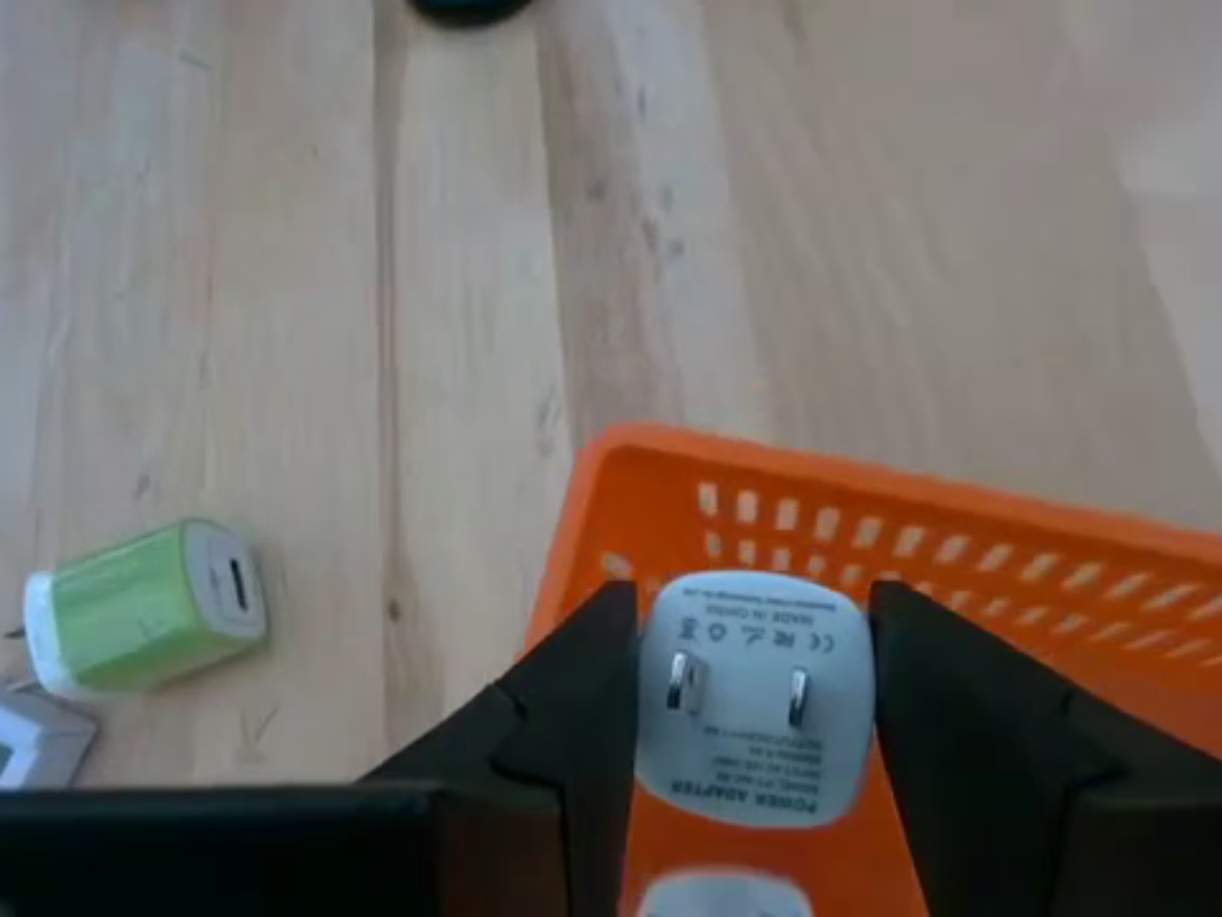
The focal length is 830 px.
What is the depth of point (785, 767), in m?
0.093
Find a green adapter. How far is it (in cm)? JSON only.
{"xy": [143, 607], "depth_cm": 15.8}
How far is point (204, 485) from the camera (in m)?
0.196
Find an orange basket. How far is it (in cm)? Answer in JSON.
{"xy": [1050, 625], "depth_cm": 15.3}
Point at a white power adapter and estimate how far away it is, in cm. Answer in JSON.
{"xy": [742, 709], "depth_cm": 9.4}
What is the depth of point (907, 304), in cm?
18.9
